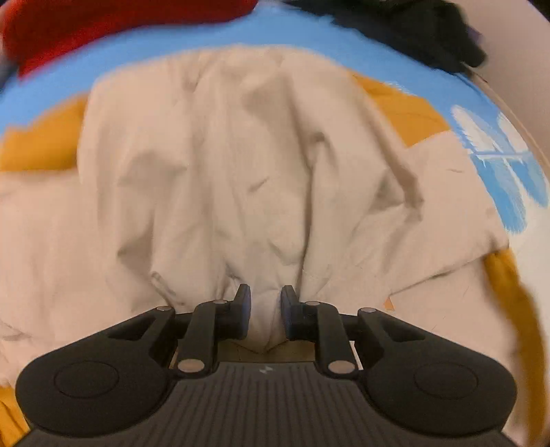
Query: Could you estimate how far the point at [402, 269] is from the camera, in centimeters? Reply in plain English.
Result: The distance from the camera to the point at [402, 269] is 17.8 centimeters.
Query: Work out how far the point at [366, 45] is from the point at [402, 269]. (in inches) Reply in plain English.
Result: From the point at [366, 45] to the point at [402, 269] it is 23.9 inches.
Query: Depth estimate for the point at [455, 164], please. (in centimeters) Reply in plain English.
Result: Seen from the camera, the point at [455, 164] lies at a depth of 23.7 centimeters.
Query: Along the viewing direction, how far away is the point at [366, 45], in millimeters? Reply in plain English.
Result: The point at [366, 45] sits 488 millimeters from the camera.
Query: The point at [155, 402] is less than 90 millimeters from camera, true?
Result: yes
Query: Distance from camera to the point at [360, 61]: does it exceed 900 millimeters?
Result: no
